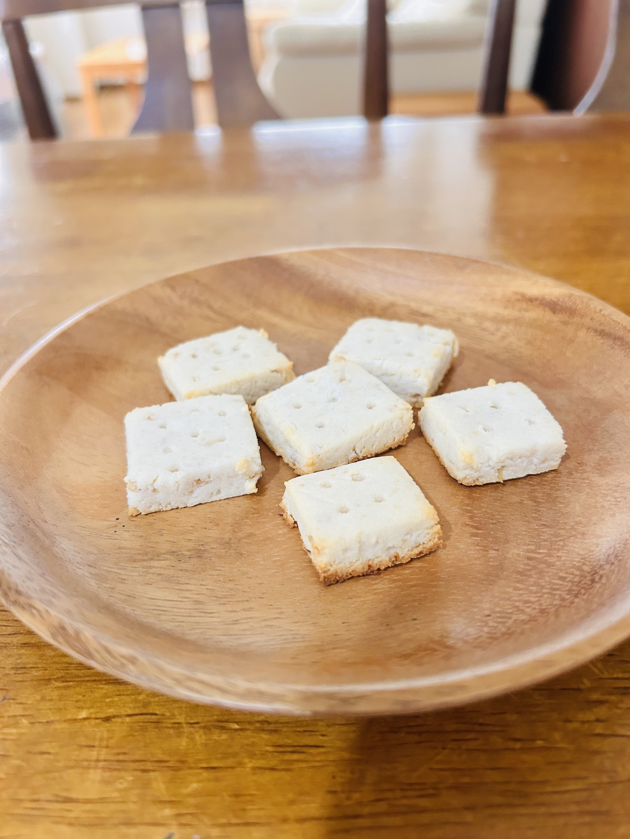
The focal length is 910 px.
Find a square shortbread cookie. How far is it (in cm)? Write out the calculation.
Location: (331, 418)
Opposite edges: (255, 425), (411, 410)
Size in pixels = √((411 - 255)² + (425 - 410)²) = 157 px
True size ≈ 4.6 cm
Depth = focal length × true size / size in pixels = 910 × 4.6 / 157 = 26.7 cm
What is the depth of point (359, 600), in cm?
25.1
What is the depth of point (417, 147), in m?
0.34
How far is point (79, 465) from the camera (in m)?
0.26
